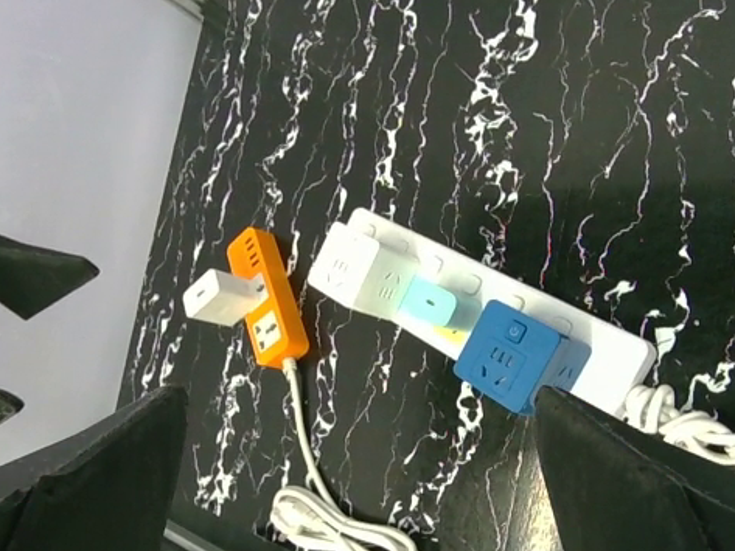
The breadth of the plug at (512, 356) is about 7.6 cm.
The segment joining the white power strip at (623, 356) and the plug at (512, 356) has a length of 8.1 cm.
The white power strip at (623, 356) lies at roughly 41.1 cm from the camera.
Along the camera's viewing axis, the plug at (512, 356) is 39.7 cm out.
